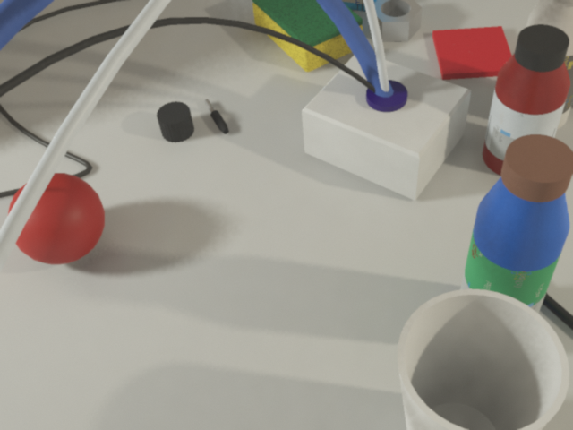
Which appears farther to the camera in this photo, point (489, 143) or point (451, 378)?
point (489, 143)

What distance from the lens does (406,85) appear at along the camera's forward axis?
492 mm

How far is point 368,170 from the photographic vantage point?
488 mm

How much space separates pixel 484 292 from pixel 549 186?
0.056m

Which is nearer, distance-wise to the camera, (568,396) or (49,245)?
(568,396)

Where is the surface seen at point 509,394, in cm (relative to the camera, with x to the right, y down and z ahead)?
(11.2, 9.0, 35.0)

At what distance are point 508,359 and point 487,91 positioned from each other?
27.1 centimetres

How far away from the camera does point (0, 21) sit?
1.004 ft

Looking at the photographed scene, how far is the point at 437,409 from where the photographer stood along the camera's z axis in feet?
1.255

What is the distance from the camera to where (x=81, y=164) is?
0.531 meters

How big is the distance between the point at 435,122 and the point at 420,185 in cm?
4.4

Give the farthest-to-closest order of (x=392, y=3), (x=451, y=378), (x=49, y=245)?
(x=392, y=3)
(x=49, y=245)
(x=451, y=378)

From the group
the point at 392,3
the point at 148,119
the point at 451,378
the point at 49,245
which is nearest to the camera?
the point at 451,378

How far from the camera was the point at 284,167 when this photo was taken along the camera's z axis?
20.17 inches

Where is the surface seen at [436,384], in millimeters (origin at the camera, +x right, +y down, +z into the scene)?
(79, 89, 368)

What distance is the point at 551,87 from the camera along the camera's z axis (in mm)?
431

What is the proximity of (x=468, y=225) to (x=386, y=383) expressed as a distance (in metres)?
0.129

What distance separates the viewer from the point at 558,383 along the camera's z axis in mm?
294

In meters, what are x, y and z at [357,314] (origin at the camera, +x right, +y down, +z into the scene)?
(0.044, 0.061, 0.429)

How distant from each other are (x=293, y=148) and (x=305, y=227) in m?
0.076

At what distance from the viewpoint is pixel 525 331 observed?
320 mm
